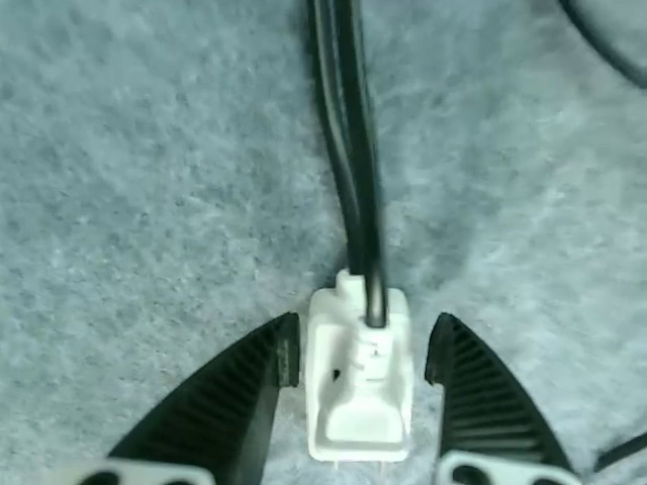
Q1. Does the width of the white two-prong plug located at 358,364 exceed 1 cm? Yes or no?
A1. yes

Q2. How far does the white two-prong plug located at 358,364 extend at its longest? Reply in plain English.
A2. 4.8 cm, roughly.

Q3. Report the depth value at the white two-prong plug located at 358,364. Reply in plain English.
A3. Roughly 10.9 cm from the viewpoint.

